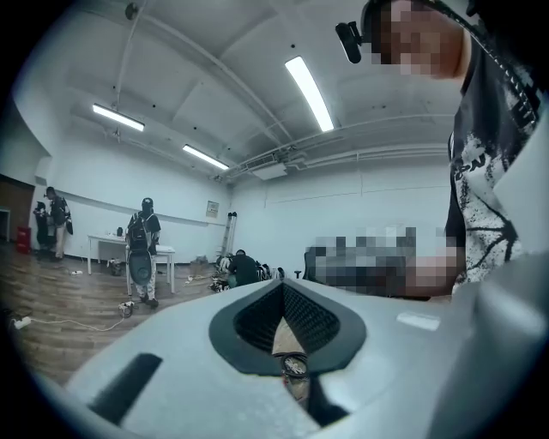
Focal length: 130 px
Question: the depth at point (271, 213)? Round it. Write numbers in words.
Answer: three hundred seventy-four centimetres

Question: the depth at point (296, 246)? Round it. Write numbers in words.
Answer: three hundred eleven centimetres

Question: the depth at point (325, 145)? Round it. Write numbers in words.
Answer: two hundred seventy centimetres

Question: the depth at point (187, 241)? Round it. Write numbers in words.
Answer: three hundred sixty-one centimetres

